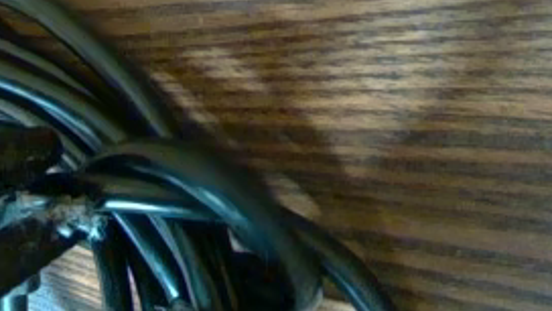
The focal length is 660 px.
### What's the 3D distance the spot at pixel (96, 249) to the spot at pixel (266, 125)?
About 3.5 cm, straight-line.

### Report the point-to-point distance between the spot at pixel (443, 295) and the spot at pixel (110, 19).
Best guess: 6.2 cm.

### What's the depth to the spot at pixel (110, 19)?
Maybe 9.9 cm.

### Give me the direct distance from the spot at pixel (376, 289) to the spot at pixel (425, 141).
My estimate is 2.5 cm.

### Let me know whether the spot at pixel (266, 125) is farther from the camera than 6 cm.
Yes

### How far into the scene is the spot at pixel (376, 289), counting from the camera?
Approximately 9.2 cm.

